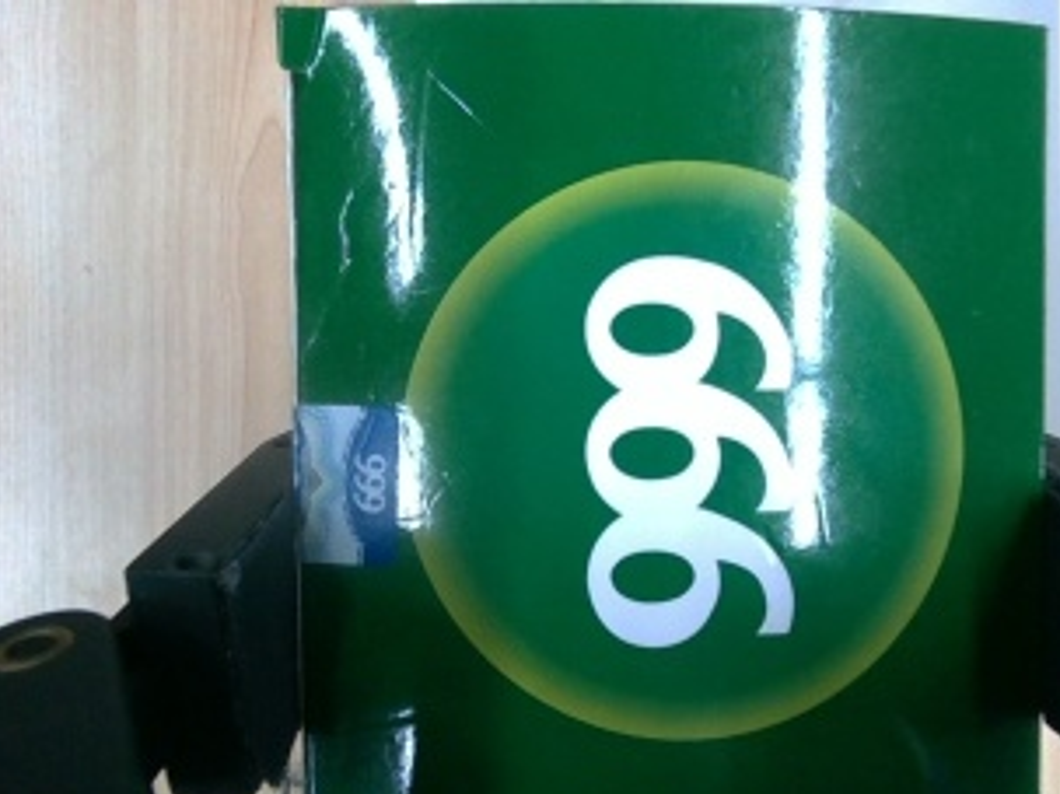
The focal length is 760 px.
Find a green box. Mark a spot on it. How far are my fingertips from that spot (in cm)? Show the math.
Where the fingertips would meet: pixel (653, 463), depth ≈ 11.2 cm
Green box: pixel (669, 218), depth ≈ 7.5 cm
Forward = object depth - fingertip depth = 7.5 - 11.2 = -3.7 cm
Right of the fingertips ≈ -0.1 cm
Down from the fingertips ≈ -2.6 cm
Distance = √(forward² + right² + down²) = √((-3.7)² + (-0.1)² + (-2.6)²) = 4.5 cm
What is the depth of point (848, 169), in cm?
7.6
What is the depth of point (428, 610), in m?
0.08
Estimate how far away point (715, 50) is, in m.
0.07
